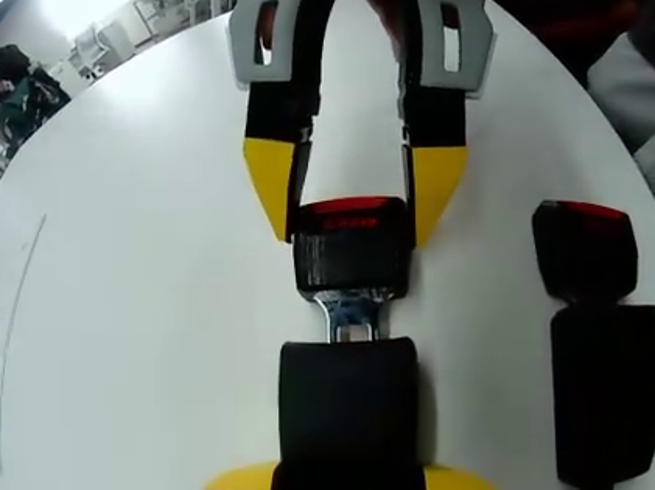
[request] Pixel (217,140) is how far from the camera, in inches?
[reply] It's roughly 9 in from the lens.
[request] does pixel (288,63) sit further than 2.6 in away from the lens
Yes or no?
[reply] yes
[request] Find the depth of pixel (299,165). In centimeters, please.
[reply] About 13 cm.
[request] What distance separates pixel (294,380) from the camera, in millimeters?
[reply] Somewhere near 104 mm.
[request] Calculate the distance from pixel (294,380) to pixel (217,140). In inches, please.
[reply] Approximately 8 in.
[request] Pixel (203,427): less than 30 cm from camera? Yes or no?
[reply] yes
